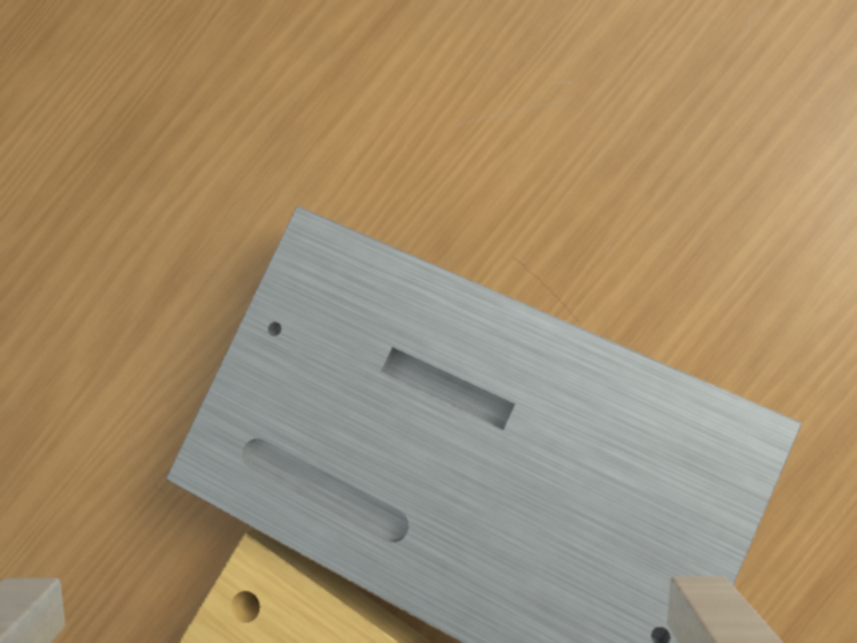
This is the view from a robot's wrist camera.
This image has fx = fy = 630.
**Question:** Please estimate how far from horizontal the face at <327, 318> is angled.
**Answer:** 0 deg

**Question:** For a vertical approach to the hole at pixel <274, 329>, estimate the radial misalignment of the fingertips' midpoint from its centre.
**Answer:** 2.7 in

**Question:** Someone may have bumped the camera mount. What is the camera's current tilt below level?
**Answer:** 79 deg

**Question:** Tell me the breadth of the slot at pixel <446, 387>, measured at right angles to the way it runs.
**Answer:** 0.3 in

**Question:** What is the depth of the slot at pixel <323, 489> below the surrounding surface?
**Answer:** 0.2 in

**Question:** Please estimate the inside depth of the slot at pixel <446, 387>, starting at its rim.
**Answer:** 0.3 in

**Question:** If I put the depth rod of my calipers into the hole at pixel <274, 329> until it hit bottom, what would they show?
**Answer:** 0.2 in

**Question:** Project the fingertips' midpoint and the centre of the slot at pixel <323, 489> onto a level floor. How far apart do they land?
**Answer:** 1.2 in

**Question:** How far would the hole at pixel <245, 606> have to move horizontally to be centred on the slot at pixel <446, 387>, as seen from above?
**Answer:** 3.4 in

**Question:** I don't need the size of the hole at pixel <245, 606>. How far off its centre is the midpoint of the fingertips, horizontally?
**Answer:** 2.3 in

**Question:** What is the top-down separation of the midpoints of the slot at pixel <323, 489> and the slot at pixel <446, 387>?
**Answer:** 1.7 in

